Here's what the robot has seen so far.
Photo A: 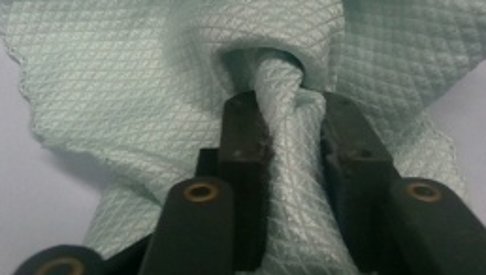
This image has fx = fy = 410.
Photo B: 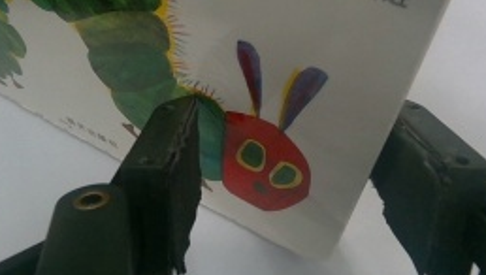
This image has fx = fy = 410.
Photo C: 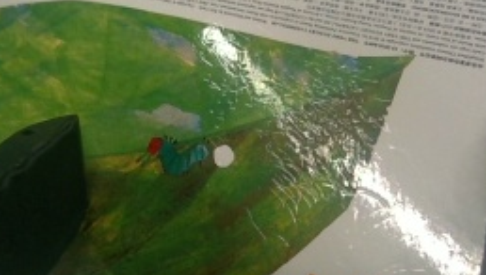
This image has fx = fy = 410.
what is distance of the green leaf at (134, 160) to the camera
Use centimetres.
approximately 9.1 centimeters

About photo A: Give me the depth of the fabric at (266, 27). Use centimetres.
approximately 8.9 centimeters

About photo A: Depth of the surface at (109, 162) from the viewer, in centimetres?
approximately 9.3 centimeters

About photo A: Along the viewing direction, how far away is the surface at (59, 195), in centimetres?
approximately 11.0 centimeters

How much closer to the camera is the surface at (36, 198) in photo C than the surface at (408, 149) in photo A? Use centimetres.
3.1 centimeters

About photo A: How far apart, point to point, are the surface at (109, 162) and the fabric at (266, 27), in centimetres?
approximately 4.6 centimeters

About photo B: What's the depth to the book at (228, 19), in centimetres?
approximately 7.3 centimeters

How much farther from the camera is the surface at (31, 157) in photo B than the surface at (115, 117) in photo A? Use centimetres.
6.7 centimeters

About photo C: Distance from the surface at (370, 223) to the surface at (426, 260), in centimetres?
approximately 1.2 centimeters

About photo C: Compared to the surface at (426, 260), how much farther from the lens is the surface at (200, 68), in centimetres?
approximately 2.1 centimeters

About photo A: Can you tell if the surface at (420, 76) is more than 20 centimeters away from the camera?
no

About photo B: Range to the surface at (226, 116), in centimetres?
approximately 9.3 centimeters

